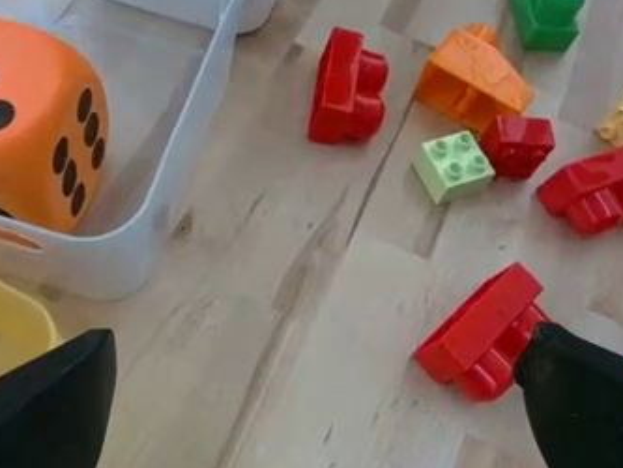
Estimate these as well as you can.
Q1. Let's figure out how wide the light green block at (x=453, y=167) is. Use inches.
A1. About 1.4 inches.

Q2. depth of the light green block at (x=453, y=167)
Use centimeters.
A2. About 33.6 centimeters.

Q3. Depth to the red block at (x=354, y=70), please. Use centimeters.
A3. About 34.8 centimeters.

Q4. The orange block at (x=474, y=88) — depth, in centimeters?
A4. About 35.2 centimeters.

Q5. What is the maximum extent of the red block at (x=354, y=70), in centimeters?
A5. About 6.6 centimeters.

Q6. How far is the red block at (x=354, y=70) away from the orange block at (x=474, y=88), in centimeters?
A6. About 7.1 centimeters.

